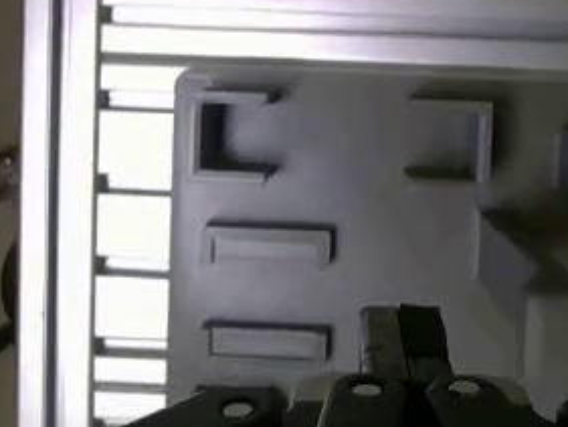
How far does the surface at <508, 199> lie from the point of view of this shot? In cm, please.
36.5 centimetres
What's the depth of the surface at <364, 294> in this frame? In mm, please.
375 millimetres
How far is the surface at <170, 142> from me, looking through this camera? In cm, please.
37.9 centimetres
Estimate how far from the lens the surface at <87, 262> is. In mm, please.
392 millimetres
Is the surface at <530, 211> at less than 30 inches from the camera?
yes
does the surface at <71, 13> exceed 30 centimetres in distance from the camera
yes
